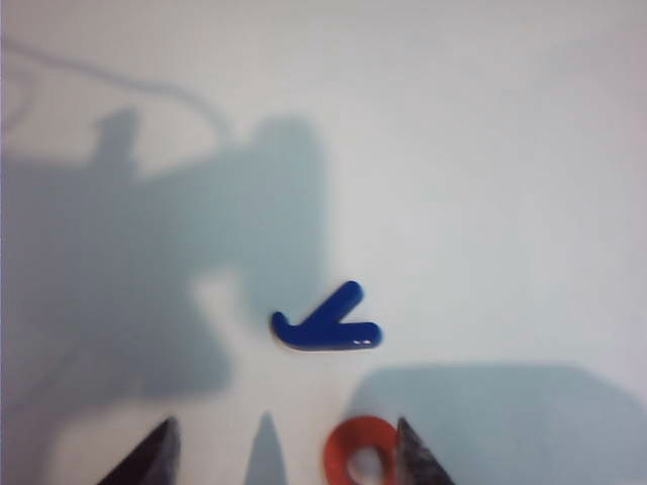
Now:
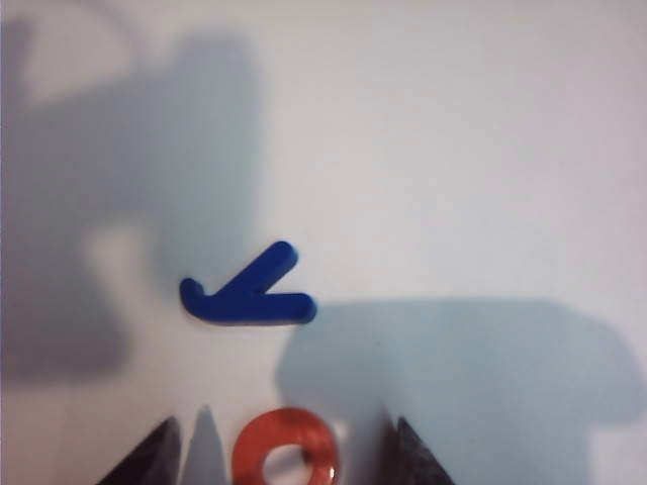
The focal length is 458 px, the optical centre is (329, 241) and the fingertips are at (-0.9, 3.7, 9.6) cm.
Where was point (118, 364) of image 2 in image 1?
[221, 384]
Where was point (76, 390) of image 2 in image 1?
[186, 406]
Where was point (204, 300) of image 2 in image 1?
[291, 329]
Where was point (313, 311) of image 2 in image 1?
[381, 338]
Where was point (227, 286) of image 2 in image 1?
[309, 318]
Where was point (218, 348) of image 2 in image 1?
[304, 368]
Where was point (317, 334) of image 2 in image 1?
[385, 357]
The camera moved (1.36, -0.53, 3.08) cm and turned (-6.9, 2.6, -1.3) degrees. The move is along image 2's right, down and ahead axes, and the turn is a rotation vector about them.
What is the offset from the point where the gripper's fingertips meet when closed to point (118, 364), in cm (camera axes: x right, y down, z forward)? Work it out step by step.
Match in image 1: (221, 384)
Lens distortion: small
Corrected for the turn = (221, 384) rotated by (6.9, -2.6, 1.3) degrees = (200, 324)
Disparity in x = 200 - 118 = 82 px
Pixels from centre = 200 - 329 = -129 px
Depth = (focal length * move right - pixels from centre * move ahead) / disparity = (458 * 1.36 - (-129) * 3.08) / 82 = (622.88 - (-397.32)) / 82 = 1020.2 / 82 = 12.4 cm
Right of the camera = (x - centre x) * depth / focal length = (118 - 329) * 12.4 / 458 = -5.7 cm
Down from the camera = (y - centre y) * depth / focal length = (364 - 241) * 12.4 / 458 = 3.3 cm
Offset = (right, down, depth) - fingertips = (-5.7, 3.3, 12.4) - (-0.9, 3.7, 9.6) = (-4.8, -0.4, 2.8) cm
Is that point where the fingertips would close? no
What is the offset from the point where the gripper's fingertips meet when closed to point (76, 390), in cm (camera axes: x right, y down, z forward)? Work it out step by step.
Match in image 1: (186, 406)
Lens distortion: small
Corrected for the turn = (186, 406) rotated by (6.9, -2.6, 1.3) degrees = (165, 345)
Disparity in x = 165 - 76 = 89 px
Pixels from centre = 165 - 329 = -164 px
Depth = (focal length * move right - pixels from centre * move ahead) / disparity = (458 * 1.36 - (-164) * 3.08) / 89 = (622.88 - (-505.12)) / 89 = 1128 / 89 = 12.7 cm
Right of the camera = (x - centre x) * depth / focal length = (76 - 329) * 12.7 / 458 = -7.0 cm
Down from the camera = (y - centre y) * depth / focal length = (390 - 241) * 12.7 / 458 = 4.1 cm
Offset = (right, down, depth) - fingertips = (-7.0, 4.1, 12.7) - (-0.9, 3.7, 9.6) = (-6.1, 0.4, 3.1) cm
Is that point where the fingertips would close? no
